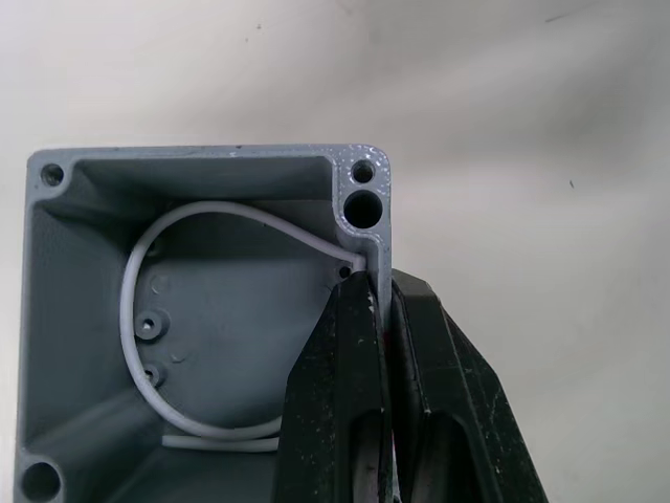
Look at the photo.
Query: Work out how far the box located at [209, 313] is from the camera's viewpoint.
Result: roughly 11 centimeters
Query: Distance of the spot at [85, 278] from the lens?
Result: roughly 10 centimeters
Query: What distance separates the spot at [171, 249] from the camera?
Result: roughly 11 centimeters
